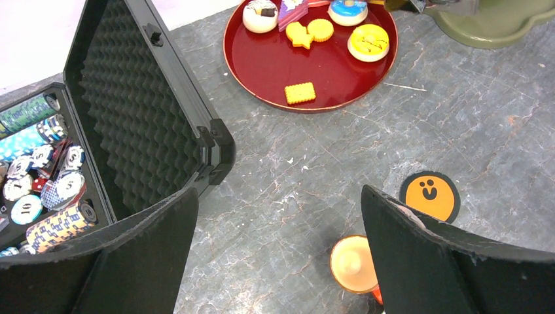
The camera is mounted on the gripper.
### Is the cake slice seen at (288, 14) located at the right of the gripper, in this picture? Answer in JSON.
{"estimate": true}

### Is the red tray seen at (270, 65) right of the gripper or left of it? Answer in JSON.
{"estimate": "left"}

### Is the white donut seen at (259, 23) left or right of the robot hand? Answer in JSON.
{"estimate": "left"}

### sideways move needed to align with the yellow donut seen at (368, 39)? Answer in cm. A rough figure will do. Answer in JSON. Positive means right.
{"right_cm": 15}

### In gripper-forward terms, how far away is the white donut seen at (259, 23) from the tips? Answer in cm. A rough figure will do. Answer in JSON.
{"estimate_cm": 43}

